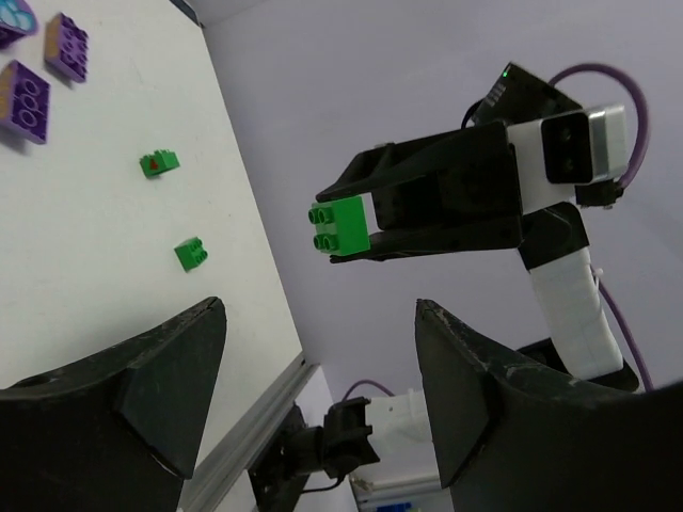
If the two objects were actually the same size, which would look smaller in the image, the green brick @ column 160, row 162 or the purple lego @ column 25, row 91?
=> the green brick
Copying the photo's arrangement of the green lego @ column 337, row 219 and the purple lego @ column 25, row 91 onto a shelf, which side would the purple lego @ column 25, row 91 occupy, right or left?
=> left
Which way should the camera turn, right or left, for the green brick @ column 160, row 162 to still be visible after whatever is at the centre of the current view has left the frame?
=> left
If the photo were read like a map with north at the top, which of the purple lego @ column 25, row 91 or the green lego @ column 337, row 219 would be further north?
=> the purple lego
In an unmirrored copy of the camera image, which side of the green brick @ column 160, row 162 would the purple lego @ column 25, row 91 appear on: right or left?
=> left
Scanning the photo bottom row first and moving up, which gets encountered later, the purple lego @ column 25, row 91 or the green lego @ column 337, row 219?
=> the purple lego
